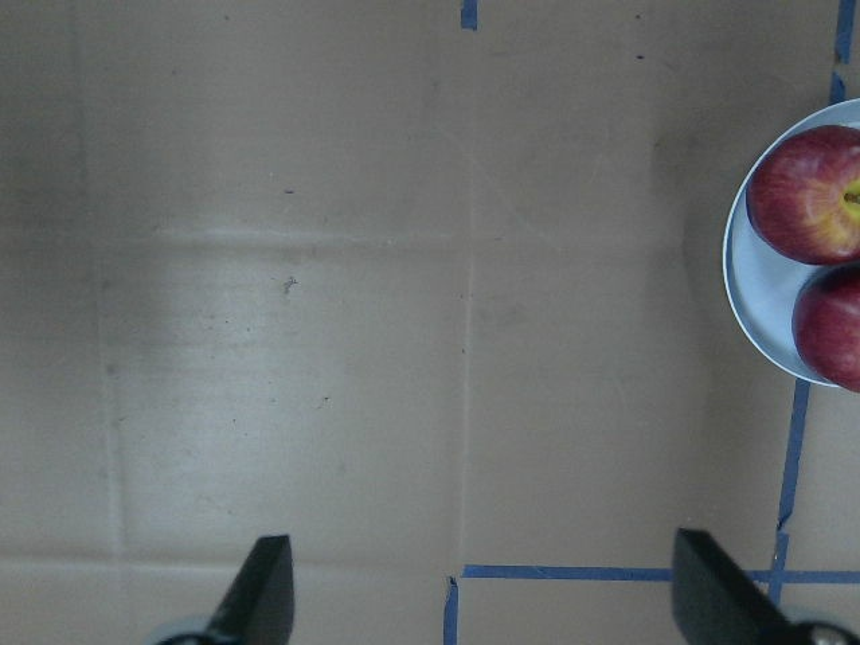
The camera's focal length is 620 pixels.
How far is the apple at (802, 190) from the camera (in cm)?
35.3
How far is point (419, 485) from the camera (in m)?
0.441
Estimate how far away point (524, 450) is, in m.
0.436
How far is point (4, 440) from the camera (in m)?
0.436
